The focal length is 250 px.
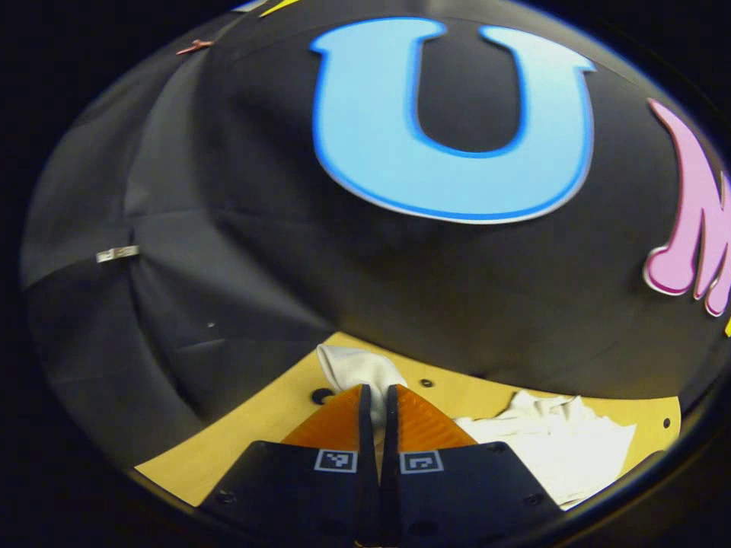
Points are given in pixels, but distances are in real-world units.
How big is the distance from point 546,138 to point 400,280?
0.28 m

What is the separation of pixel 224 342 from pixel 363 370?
51.9cm

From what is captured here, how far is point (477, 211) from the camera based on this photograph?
8.88 inches

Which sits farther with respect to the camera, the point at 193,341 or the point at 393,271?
the point at 193,341

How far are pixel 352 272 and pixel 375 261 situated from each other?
0.162ft

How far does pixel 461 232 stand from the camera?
0.839 feet

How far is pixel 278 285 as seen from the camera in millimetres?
486

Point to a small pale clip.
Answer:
[117, 253]

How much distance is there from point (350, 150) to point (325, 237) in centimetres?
15.2

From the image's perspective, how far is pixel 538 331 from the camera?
0.27m

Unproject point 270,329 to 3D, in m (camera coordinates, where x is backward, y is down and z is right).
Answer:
(-0.524, 0.144, -0.222)

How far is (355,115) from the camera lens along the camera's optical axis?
230mm

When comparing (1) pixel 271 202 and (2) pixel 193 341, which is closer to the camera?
(1) pixel 271 202

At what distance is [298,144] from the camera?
0.29m

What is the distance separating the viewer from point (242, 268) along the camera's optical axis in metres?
0.48

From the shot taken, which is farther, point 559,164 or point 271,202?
point 271,202

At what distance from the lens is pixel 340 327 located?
19.70 inches

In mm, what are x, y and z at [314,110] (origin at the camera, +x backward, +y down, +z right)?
(-249, -244, -73)
